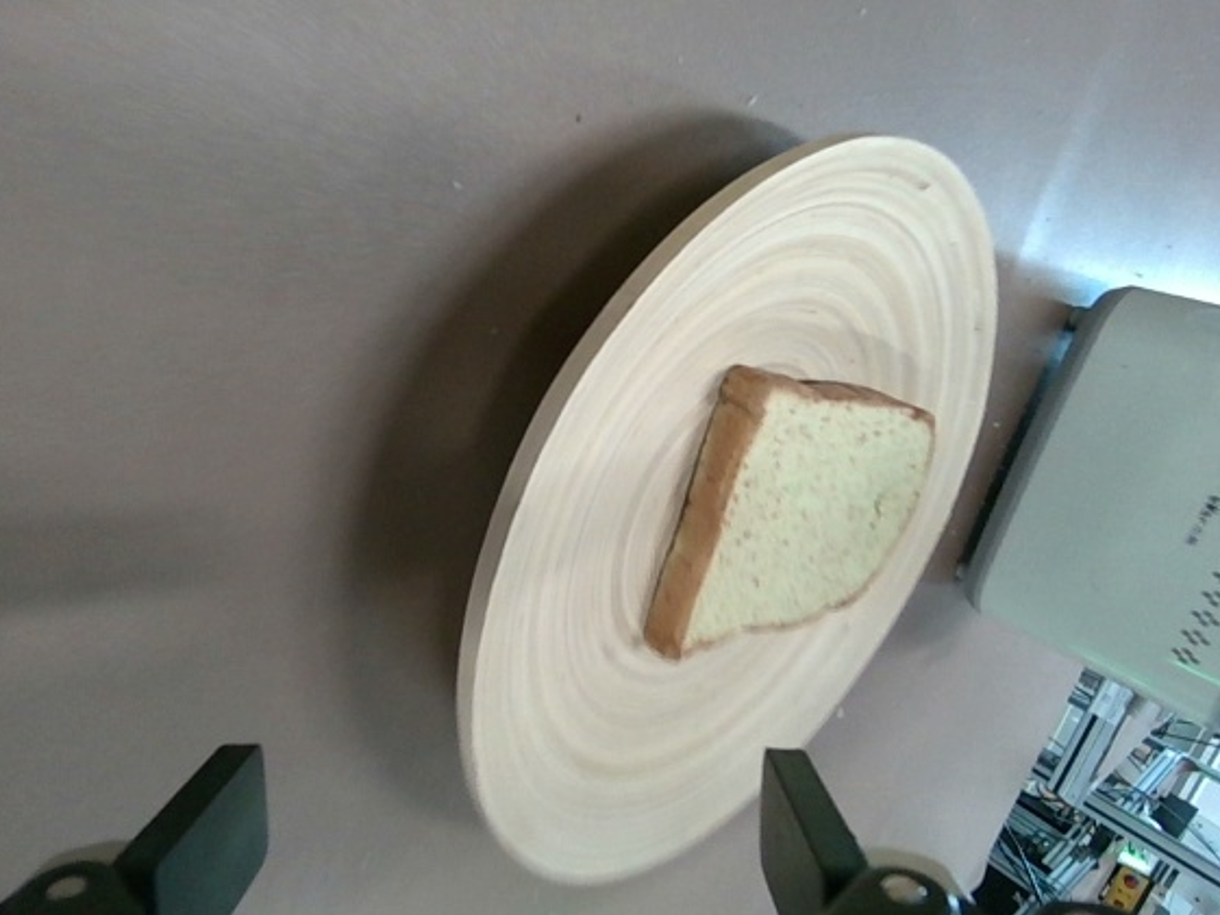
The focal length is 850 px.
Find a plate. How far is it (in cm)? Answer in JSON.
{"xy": [842, 264], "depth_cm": 30.2}
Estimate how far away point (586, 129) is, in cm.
23.2
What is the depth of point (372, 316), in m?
0.212
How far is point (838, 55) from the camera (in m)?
0.287
